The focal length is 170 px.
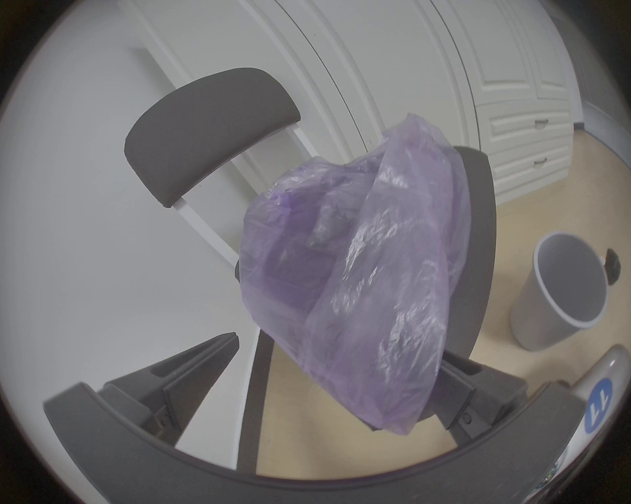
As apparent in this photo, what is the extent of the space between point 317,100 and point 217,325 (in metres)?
0.75

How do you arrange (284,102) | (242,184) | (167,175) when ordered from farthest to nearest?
1. (242,184)
2. (284,102)
3. (167,175)

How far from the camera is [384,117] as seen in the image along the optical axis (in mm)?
383

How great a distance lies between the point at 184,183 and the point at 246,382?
24.89 inches

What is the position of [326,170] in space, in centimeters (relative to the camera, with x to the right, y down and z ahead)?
(1.9, -14.4, 27.8)

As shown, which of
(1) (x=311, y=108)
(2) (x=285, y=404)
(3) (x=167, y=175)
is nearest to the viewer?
(3) (x=167, y=175)

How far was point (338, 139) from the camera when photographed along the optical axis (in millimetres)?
443

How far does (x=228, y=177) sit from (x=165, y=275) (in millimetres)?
556

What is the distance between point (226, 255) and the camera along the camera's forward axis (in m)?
0.33

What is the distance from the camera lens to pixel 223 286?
578 millimetres

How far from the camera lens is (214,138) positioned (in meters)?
0.26

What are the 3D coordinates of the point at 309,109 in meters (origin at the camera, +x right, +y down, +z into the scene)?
(-0.015, -0.396, 0.386)

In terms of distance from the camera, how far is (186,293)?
1.462ft

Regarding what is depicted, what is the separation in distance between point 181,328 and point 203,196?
1.645 ft

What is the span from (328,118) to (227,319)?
0.72 metres

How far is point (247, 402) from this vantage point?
1.464ft

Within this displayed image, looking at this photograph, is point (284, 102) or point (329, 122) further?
point (329, 122)

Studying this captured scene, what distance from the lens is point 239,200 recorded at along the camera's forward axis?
0.78 m

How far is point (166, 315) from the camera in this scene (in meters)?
0.37

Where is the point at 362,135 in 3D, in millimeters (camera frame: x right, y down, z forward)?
(138, -342, 427)

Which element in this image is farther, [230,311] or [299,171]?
[230,311]

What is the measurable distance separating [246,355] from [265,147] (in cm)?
71.2

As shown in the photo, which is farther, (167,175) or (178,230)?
(178,230)
